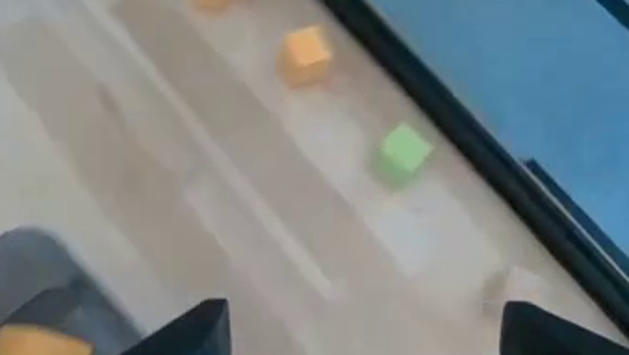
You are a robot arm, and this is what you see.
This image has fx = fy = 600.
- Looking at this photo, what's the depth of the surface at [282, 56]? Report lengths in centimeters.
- ~47.8 cm
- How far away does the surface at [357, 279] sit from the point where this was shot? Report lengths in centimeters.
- ~42.5 cm
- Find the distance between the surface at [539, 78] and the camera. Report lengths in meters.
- ~1.609 m
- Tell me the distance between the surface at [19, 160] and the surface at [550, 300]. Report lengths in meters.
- ~0.396 m
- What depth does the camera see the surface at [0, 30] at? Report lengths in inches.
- ~18.2 in
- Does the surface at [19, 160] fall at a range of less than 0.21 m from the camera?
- no
